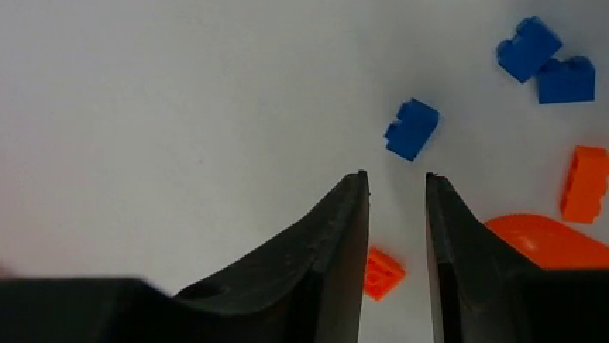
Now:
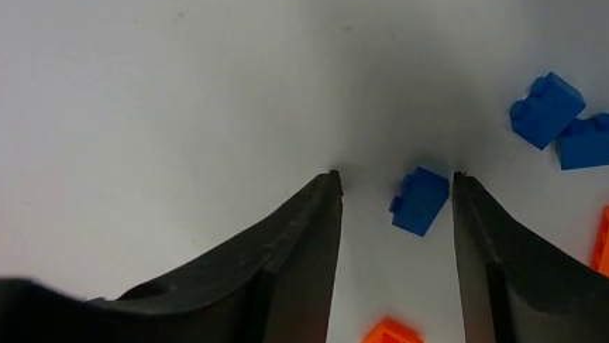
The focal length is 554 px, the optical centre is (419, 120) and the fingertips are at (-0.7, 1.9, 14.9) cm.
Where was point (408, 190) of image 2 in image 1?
[402, 118]
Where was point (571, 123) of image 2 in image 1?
[549, 61]
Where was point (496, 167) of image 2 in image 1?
[484, 98]
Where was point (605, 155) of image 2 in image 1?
[577, 93]
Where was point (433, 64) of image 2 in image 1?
[434, 0]
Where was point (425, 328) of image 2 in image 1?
[407, 257]
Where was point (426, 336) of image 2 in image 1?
[407, 266]
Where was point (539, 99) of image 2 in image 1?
[522, 38]
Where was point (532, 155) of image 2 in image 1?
[514, 88]
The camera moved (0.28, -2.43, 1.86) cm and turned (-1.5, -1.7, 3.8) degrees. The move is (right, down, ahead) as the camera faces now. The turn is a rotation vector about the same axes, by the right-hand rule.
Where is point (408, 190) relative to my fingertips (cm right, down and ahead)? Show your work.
Same point in image 1: (402, 118)
Lens distortion: small
Without the rotation = (402, 118) rotated by (1.5, 1.7, -3.8) degrees = (418, 104)
Shift in y = 104 - 190 = -86 px
Pixels from centre = 104 - 120 = -16 px
Depth = (focal length × move down - pixels from centre × move ahead) / shift = (554 × (-2.43) - (-16) × 1.86) / (-86) = (-1346.22 - (-29.76)) / (-86) = -1316.46 / (-86) = 15.3 cm
Right of the camera = (x - centre x) × depth / focal length = (408 - 419) × 15.3 / 554 = -0.3 cm
Down from the camera = (y - centre y) × depth / focal length = (190 - 120) × 15.3 / 554 = 1.9 cm
Offset = (right, down, depth) - fingertips = (-0.3, 1.9, 15.3) - (-0.7, 1.9, 14.9) = (0.4, 0.0, 0.4) cm
Would closing now pinch that exact spot? yes
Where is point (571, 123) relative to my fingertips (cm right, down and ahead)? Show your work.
Same point in image 1: (549, 61)
Lens distortion: small
Without the rotation = (549, 61) rotated by (1.5, 1.7, -3.8) degrees = (562, 37)
Shift in y = 37 - 123 = -86 px
Pixels from centre = 37 - 120 = -83 px
Depth = (focal length × move down - pixels from centre × move ahead) / shift = (554 × (-2.43) - (-83) × 1.86) / (-86) = (-1346.22 - (-154.38)) / (-86) = -1191.84 / (-86) = 13.9 cm
Right of the camera = (x - centre x) × depth / focal length = (571 - 419) × 13.9 / 554 = 3.8 cm
Down from the camera = (y - centre y) × depth / focal length = (123 - 120) × 13.9 / 554 = 0.1 cm
Offset = (right, down, depth) - fingertips = (3.8, 0.1, 13.9) - (-0.7, 1.9, 14.9) = (4.5, -1.8, -1.0) cm
Would closing now pinch that exact spot? no
